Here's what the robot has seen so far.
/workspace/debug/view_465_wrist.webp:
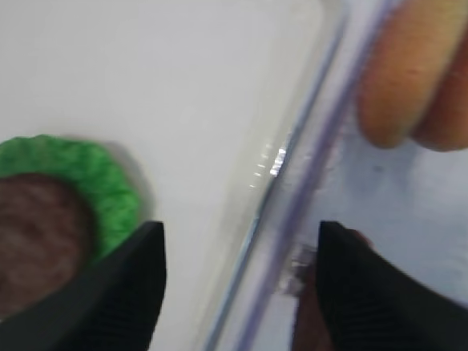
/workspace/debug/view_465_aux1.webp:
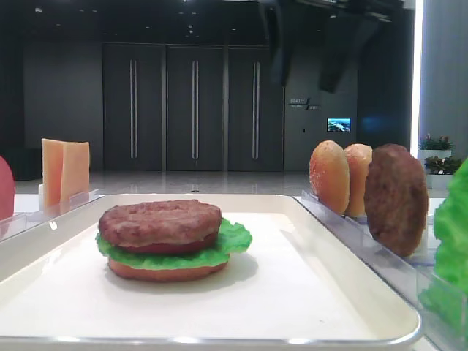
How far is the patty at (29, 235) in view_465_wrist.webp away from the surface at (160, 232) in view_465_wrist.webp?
Roughly 0.161 metres

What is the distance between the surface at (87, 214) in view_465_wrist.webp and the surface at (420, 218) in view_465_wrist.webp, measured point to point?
Roughly 0.222 metres

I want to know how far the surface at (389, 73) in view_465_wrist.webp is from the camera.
Roughly 0.178 metres

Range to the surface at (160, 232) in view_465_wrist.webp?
Roughly 0.114 metres

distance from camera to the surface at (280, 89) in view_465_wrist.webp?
Roughly 0.268 metres

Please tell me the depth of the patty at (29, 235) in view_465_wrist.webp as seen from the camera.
Roughly 0.238 metres

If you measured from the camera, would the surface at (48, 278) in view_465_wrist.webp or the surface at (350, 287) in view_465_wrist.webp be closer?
The surface at (350, 287) in view_465_wrist.webp

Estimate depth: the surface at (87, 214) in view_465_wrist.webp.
Roughly 0.255 metres

